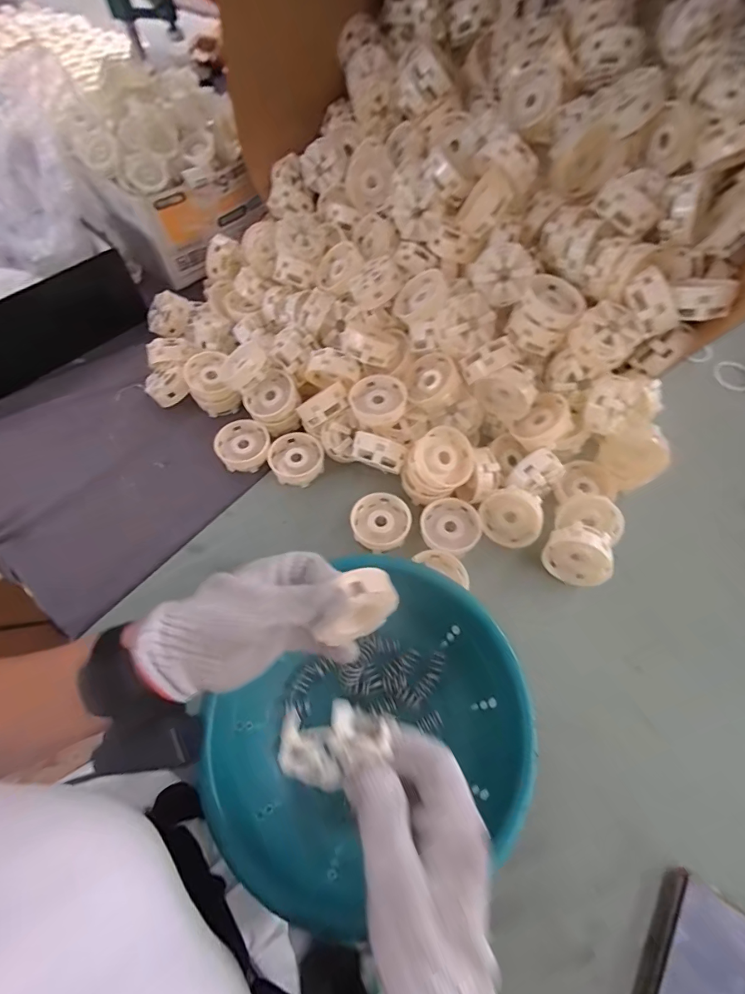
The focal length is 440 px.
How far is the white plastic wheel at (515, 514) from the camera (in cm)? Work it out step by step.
Edges: (479, 515), (543, 515)
True span ≈ 7.2 cm
Span in the image = 543 - 479 = 64 px
Distance from the camera = focal length × true span / span in the image = 440 × 7.2 / 64 = 49.5 cm
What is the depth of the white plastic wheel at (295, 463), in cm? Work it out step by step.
Edges: (266, 460), (325, 460)
True span ≈ 7.5 cm
Span in the image = 325 - 266 = 59 px
Distance from the camera = focal length × true span / span in the image = 440 × 7.5 / 59 = 55.9 cm
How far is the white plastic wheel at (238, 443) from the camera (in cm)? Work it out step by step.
Edges: (213, 444), (271, 444)
True span ≈ 7.5 cm
Span in the image = 271 - 213 = 58 px
Distance from the camera = focal length × true span / span in the image = 440 × 7.5 / 58 = 56.9 cm
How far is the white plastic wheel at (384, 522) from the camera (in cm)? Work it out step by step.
Edges: (350, 522), (412, 522)
True span ≈ 7.3 cm
Span in the image = 412 - 350 = 62 px
Distance from the camera = focal length × true span / span in the image = 440 × 7.3 / 62 = 51.8 cm
